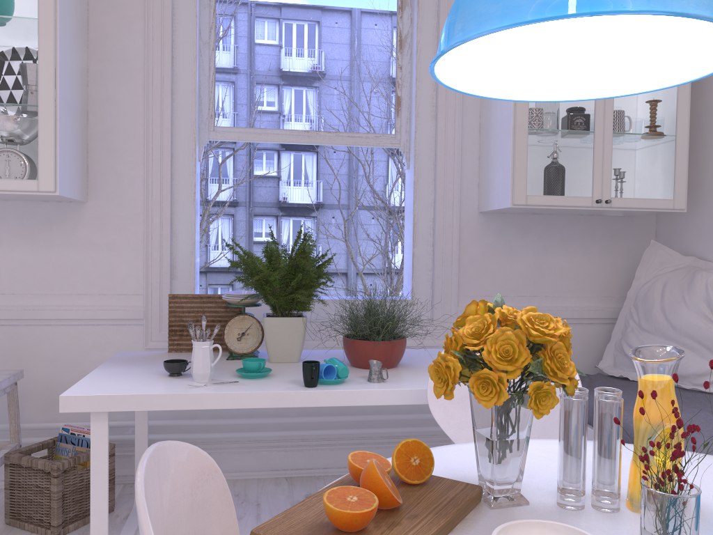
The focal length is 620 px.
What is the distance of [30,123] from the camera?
230cm

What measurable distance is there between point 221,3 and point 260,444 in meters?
2.08

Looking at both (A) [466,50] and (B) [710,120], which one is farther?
(B) [710,120]

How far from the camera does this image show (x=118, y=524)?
7.61 ft

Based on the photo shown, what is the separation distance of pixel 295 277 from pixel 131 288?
90 centimetres

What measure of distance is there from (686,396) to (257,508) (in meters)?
1.78

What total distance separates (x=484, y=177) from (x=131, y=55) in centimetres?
169

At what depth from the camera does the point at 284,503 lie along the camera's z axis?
8.32 ft

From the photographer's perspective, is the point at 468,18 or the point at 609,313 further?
the point at 609,313

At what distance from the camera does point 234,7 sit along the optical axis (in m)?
2.93

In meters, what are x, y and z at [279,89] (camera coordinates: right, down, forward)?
(-0.37, -0.86, 2.97)

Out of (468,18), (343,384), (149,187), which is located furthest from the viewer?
(149,187)

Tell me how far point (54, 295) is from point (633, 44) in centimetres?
244

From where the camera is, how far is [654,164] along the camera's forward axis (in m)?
2.69

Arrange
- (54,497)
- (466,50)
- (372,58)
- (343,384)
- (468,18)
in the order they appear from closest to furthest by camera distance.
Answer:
1. (468,18)
2. (466,50)
3. (343,384)
4. (54,497)
5. (372,58)

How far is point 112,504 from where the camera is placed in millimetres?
2428

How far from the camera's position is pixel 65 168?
242cm

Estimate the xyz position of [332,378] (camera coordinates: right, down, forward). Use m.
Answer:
(-0.08, 0.35, 1.97)

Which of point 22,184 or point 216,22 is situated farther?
point 216,22

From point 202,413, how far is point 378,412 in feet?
2.68

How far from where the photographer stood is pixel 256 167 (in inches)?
240

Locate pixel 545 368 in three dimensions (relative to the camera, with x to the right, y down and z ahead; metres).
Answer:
(0.30, 0.16, 0.97)

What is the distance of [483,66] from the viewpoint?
1.41m
